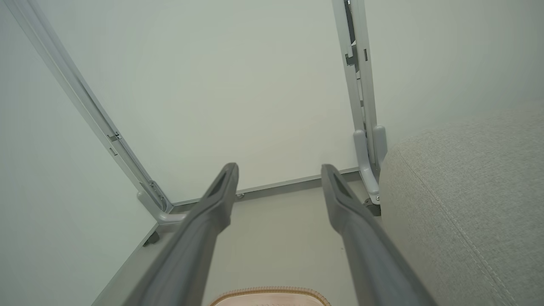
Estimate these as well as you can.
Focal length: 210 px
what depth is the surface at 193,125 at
It's 840 millimeters away.

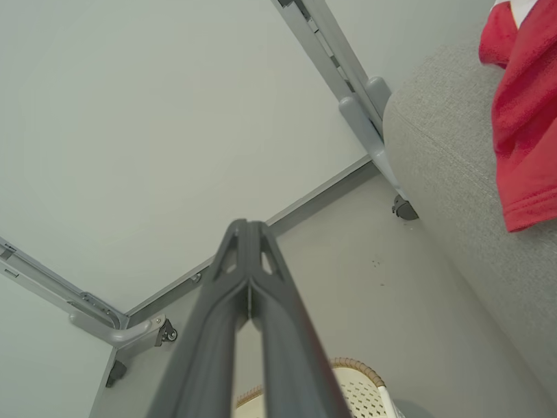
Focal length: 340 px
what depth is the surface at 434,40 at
It's 719 millimeters away.

